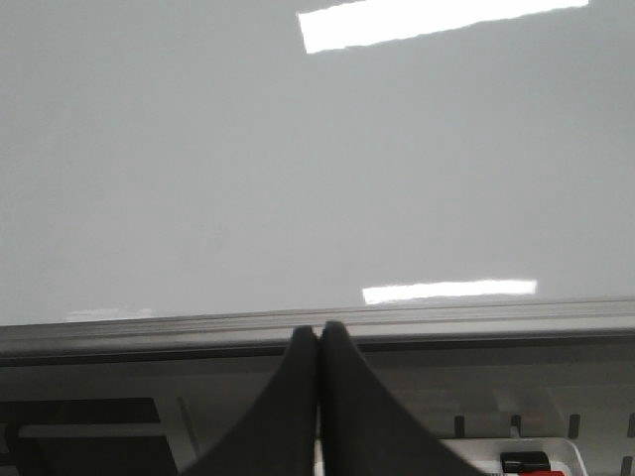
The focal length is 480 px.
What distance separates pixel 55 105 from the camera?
13.55 inches

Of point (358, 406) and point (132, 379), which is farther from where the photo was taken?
point (132, 379)

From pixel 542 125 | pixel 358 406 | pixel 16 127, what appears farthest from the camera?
pixel 16 127

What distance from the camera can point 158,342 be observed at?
0.31 metres

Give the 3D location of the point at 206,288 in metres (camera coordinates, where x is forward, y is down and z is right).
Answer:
(0.313, 0.039, -0.074)

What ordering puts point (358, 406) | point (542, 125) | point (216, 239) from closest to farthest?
point (358, 406)
point (542, 125)
point (216, 239)

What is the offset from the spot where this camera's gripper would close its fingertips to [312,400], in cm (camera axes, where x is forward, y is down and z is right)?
(-3.6, -0.3, -0.2)

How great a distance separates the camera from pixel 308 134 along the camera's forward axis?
308mm

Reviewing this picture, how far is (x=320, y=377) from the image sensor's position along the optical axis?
0.09 meters

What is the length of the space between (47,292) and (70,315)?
2.5cm

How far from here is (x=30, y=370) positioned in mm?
347

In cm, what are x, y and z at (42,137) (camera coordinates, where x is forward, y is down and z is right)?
(34.6, -6.4, -19.7)

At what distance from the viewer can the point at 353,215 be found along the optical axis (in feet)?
0.98

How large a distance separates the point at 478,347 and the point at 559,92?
155mm

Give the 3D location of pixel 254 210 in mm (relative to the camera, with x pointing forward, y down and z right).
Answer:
(311, -11, -43)

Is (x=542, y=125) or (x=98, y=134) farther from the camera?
(x=98, y=134)

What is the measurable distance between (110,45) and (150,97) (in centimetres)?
4.6

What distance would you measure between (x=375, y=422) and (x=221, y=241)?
252 mm

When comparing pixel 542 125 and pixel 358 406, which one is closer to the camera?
pixel 358 406

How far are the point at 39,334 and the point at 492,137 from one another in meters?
0.32

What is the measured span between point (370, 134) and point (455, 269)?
97 mm

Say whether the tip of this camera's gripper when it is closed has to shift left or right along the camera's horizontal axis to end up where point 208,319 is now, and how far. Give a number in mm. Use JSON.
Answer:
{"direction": "left", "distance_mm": 73}

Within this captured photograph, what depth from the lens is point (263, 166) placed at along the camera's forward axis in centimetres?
31.2

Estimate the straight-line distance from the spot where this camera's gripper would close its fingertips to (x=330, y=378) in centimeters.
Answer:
3.0

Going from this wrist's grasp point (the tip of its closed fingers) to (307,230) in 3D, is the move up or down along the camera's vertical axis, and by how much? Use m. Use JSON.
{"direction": "up", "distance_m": 0.030}

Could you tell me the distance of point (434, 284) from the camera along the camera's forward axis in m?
0.29

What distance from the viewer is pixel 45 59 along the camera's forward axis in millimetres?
343
